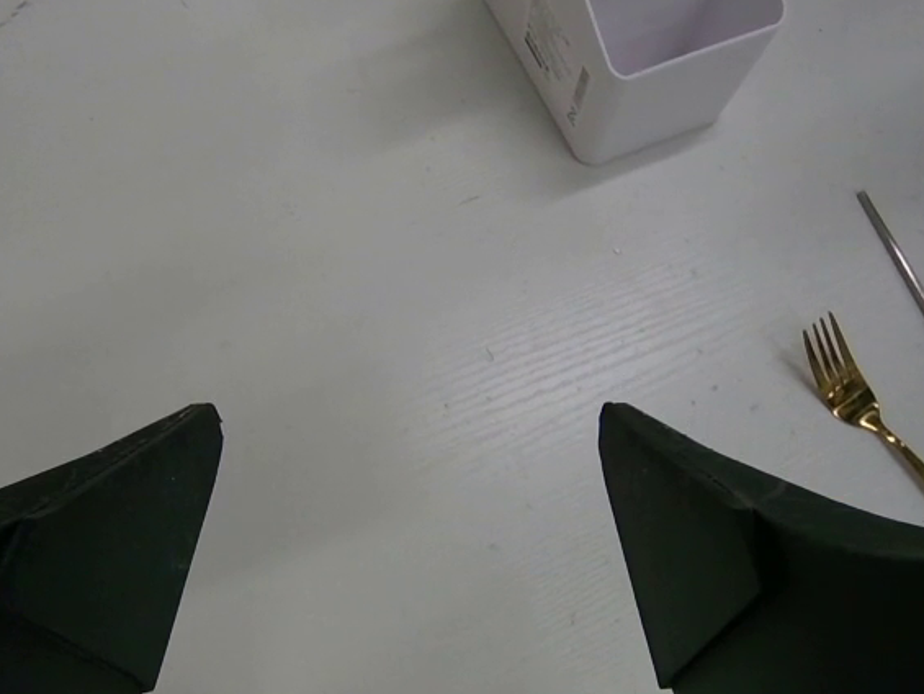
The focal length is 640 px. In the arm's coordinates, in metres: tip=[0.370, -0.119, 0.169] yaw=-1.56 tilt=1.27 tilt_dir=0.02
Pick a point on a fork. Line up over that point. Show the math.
Fork: at (844, 388)
Where the gripper would land: (425, 508)
Offset right in the picture ~ 0.205 m
Offset up in the picture ~ 0.055 m
Picture right, in the arm's axes = (cos(yaw), sin(yaw)) = (cos(-1.56), sin(-1.56)) = (0.011, -1.000)
Picture up, in the arm's axes = (-sin(yaw), cos(yaw)) = (1.000, 0.011)
Move = offset right * picture right + offset up * picture up = 0.205 * (0.011, -1.000) + 0.055 * (1.000, 0.011) = (0.057, -0.204) m
Target = tip + move = (0.370, -0.119) + (0.057, -0.204) = (0.427, -0.323) m
Distance to move = sqrt(0.057**2 + (-0.204)**2) = 0.212 m
Lined up before moving (within 0.02 m)? 0.212 >= 0.02, so no
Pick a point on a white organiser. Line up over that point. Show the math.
White organiser: at (638, 43)
Where the gripper would land: (425, 508)
Offset right in the picture ~ 0.116 m
Offset up in the picture ~ 0.236 m
Picture right, in the arm's axes = (cos(yaw), sin(yaw)) = (cos(-1.56), sin(-1.56)) = (0.011, -1.000)
Picture up, in the arm's axes = (-sin(yaw), cos(yaw)) = (1.000, 0.011)
Move = offset right * picture right + offset up * picture up = 0.116 * (0.011, -1.000) + 0.236 * (1.000, 0.011) = (0.237, -0.113) m
Target = tip + move = (0.370, -0.119) + (0.237, -0.113) = (0.607, -0.232) m
Distance to move = sqrt(0.237**2 + (-0.113)**2) = 0.263 m
Lined up before moving (within 0.02 m)? 0.263 >= 0.02, so no
